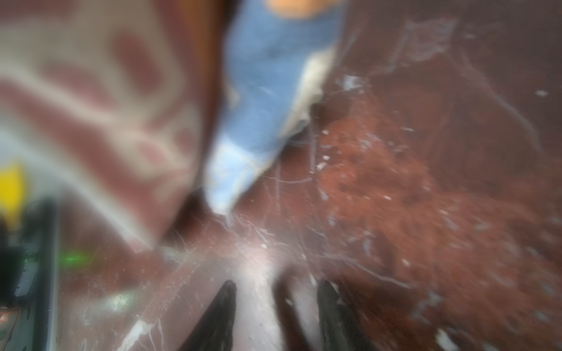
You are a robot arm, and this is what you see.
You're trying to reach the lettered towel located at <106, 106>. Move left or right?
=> Left.
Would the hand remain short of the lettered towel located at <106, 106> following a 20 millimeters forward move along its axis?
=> No.
